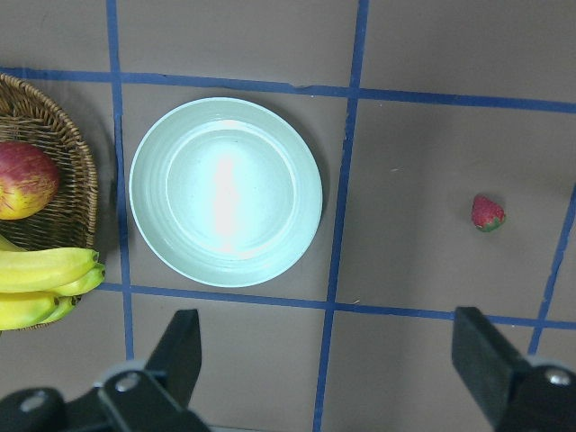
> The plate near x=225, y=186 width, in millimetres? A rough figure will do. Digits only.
194
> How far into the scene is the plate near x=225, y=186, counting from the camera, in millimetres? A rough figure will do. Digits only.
440
